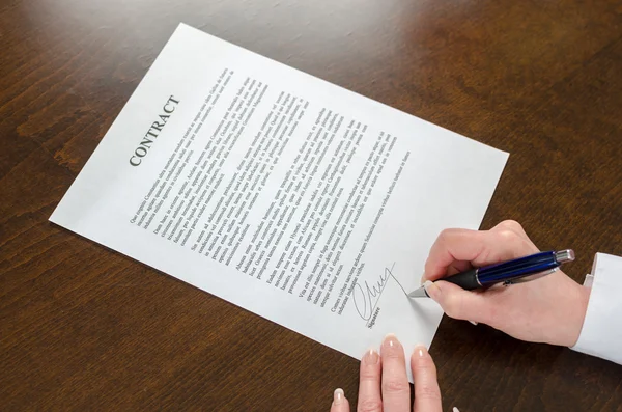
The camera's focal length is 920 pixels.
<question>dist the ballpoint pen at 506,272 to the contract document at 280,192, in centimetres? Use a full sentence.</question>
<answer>The direct distance between the ballpoint pen at 506,272 and the contract document at 280,192 works out to 19.6 cm.</answer>
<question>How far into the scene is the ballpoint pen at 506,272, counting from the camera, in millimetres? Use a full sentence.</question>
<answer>The estimated depth of the ballpoint pen at 506,272 from the camera is 648 mm.</answer>
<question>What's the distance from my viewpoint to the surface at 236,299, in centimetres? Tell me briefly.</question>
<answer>The surface at 236,299 is at a depth of 70.7 cm.</answer>
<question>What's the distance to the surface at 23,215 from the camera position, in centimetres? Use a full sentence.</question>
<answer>Seen from the camera, the surface at 23,215 lies at a depth of 73.2 cm.</answer>
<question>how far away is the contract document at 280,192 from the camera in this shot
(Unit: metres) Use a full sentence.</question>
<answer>From the viewpoint of this photo, the contract document at 280,192 is 0.742 m away.</answer>
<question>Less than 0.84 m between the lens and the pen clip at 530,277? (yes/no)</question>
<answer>Yes.</answer>
